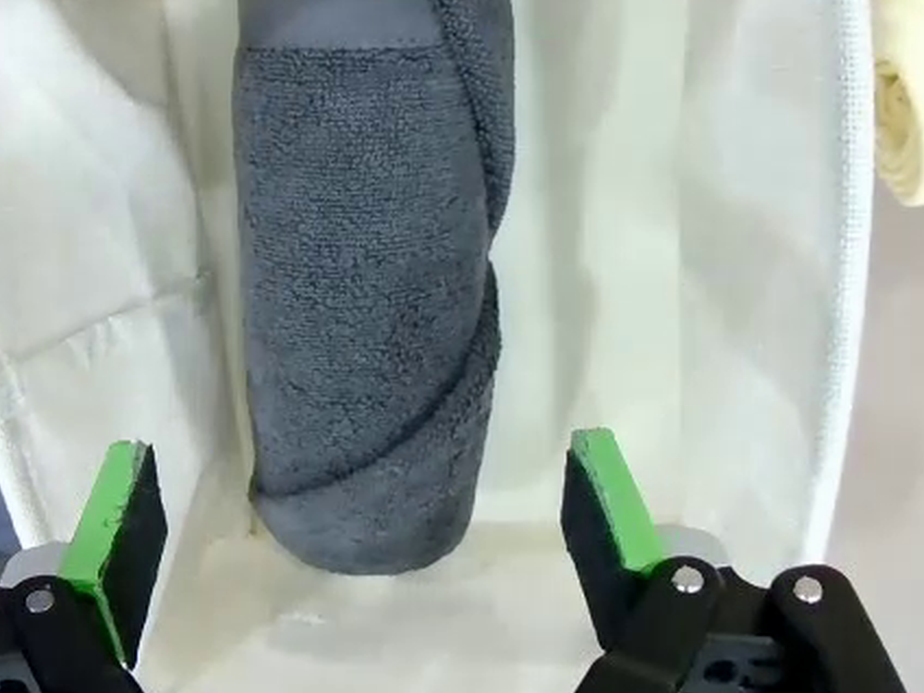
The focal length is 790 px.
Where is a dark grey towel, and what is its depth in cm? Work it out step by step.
Location: (365, 253)
Edges: (240, 247), (491, 247)
Size in pixels = 491 - 240 = 251 px
True size ~ 7.8 cm
Depth = focal length * true size / size in pixels = 790 * 7.8 / 251 = 24.5 cm
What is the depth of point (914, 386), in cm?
26.4
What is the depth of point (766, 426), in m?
0.185
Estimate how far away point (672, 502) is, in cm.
29.1
